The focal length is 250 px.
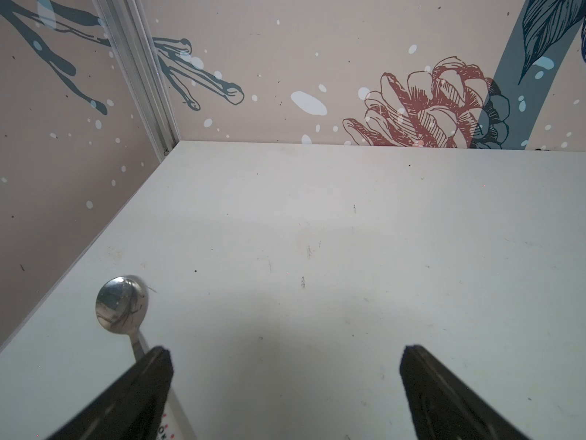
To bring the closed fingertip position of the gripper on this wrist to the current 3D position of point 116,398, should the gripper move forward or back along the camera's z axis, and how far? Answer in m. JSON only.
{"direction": "back", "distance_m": 0.028}

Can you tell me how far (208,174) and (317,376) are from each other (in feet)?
0.945

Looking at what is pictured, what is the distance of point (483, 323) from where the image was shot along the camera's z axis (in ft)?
0.674

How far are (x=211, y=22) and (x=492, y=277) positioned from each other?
0.473 meters

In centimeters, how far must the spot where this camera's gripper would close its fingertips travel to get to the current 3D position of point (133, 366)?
5.3

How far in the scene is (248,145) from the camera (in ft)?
1.392

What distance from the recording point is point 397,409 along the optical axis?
0.547 ft

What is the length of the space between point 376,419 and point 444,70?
1.420 ft

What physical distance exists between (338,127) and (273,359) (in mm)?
369

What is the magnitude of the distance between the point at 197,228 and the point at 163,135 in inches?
9.96

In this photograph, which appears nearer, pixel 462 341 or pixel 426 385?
pixel 426 385

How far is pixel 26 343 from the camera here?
0.200m

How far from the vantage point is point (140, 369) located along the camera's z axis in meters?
0.079

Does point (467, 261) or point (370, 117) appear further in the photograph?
point (370, 117)

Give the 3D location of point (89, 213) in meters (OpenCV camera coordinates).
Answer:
(-0.279, -0.009, 0.333)

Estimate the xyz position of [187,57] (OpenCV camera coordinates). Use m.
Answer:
(-0.173, -0.249, 0.396)

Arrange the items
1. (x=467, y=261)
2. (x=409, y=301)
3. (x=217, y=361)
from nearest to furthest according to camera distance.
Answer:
(x=217, y=361), (x=409, y=301), (x=467, y=261)

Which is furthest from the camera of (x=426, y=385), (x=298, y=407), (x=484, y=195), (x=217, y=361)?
(x=484, y=195)

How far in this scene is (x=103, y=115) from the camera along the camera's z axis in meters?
0.347

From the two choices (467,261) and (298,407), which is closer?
(298,407)

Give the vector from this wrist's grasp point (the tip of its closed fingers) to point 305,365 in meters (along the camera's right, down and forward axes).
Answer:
(0.011, 0.053, 0.090)

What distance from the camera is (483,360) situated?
0.187 m

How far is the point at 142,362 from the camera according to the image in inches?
3.24

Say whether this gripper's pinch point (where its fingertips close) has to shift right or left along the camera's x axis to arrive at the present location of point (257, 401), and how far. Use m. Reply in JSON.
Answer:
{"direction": "left", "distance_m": 0.023}

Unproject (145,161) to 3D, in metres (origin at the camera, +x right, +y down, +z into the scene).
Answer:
(-0.260, -0.098, 0.430)

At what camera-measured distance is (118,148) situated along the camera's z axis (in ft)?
1.223

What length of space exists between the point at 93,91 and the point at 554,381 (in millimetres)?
552
